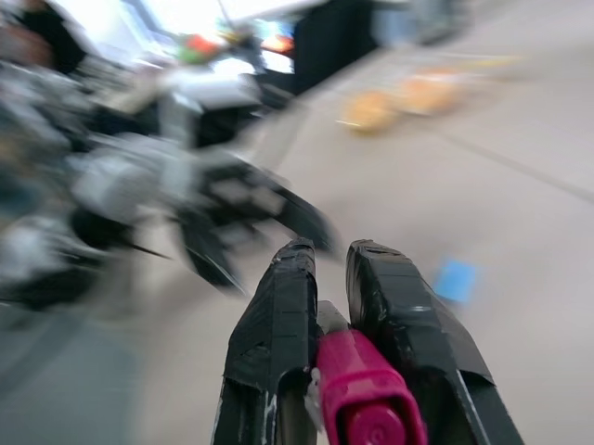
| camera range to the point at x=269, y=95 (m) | 0.25 |
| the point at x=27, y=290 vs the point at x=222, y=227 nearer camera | point at x=222, y=227 |
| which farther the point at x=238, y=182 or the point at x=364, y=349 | point at x=238, y=182 |
